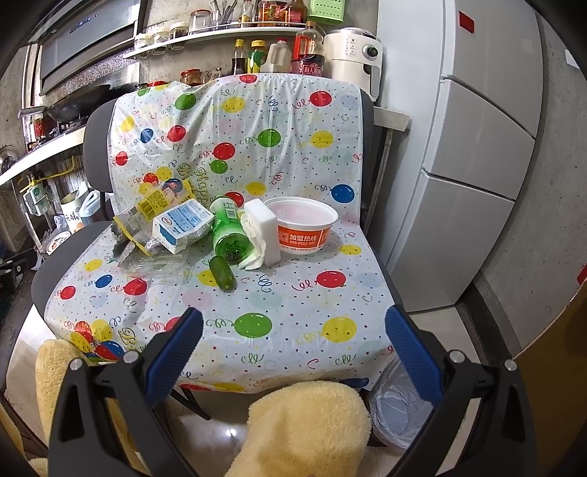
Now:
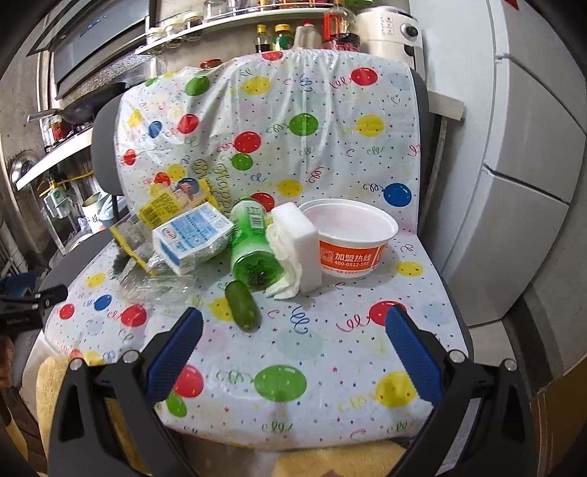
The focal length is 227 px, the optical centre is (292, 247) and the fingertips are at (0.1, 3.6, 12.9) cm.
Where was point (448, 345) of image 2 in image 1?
[379, 301]
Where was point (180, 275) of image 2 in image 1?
[174, 254]
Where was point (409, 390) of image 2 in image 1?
[348, 330]
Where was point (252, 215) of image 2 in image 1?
[228, 209]
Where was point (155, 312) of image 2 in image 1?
[153, 283]
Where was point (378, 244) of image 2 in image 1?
[321, 228]
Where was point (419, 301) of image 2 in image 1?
[356, 271]
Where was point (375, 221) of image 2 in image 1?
[321, 212]
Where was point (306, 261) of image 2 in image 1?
[268, 239]
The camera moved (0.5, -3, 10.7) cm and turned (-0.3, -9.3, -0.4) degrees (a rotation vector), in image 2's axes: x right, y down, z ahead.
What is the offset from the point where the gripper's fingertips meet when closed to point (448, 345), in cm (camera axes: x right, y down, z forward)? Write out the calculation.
Same point in image 1: (379, 301)
Lens distortion: too large to triangulate
Estimated depth ~ 20.4 cm
Right of the camera ~ 18.5 cm
Down from the camera ~ 11.7 cm
Offset = (right, down, depth) - fingertips = (18.5, 11.7, 20.4) - (0.1, 3.6, 12.9) = (18.4, 8.1, 7.5) cm
Is that point where the fingertips would close? no
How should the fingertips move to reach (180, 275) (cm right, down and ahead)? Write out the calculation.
Same point in image 1: (174, 254)
Lens distortion: too large to triangulate
Estimated depth ~ 27.5 cm
Right of the camera ~ -15.0 cm
Down from the camera ~ 3.8 cm
Offset = (right, down, depth) - fingertips = (-15.0, 3.8, 27.5) - (0.1, 3.6, 12.9) = (-15.1, 0.2, 14.6) cm
Is that point where the fingertips would close? no
